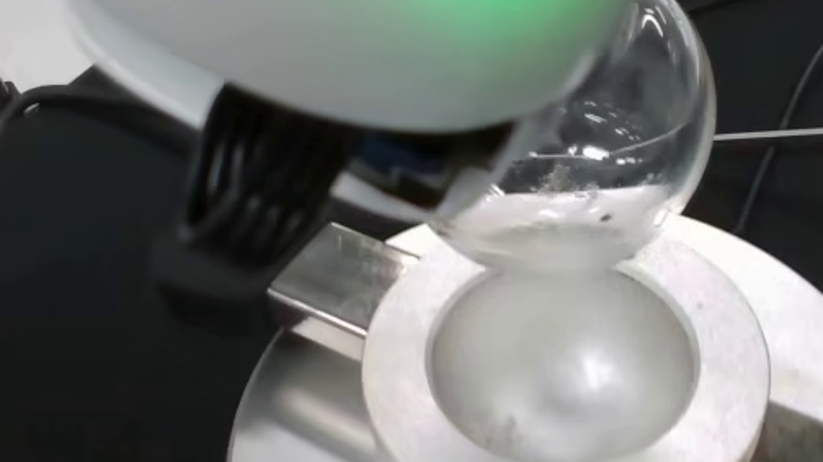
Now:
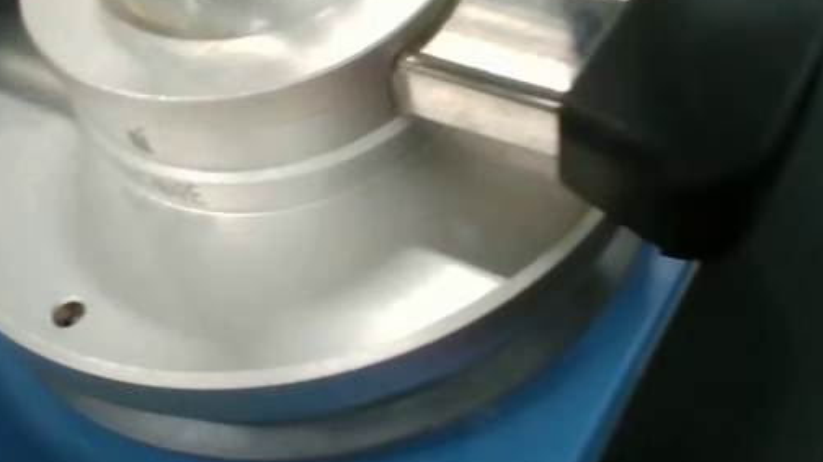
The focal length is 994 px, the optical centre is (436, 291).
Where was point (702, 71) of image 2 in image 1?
out of view
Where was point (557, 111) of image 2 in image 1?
out of view
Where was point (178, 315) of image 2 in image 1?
out of view
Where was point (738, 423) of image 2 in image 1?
out of view
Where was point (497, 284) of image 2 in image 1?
out of view
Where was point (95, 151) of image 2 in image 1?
out of view
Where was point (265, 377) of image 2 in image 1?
out of view
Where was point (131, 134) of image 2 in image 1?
out of view
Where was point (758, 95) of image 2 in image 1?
out of view
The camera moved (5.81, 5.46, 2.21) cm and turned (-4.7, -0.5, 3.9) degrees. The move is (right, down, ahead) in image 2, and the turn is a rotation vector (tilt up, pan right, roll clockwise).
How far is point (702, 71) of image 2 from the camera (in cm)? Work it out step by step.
In image 1: out of view, so can't triangulate
Depth ≈ 13.9 cm
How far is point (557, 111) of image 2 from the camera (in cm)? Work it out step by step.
In image 1: out of view, so can't triangulate
Depth ≈ 14.5 cm
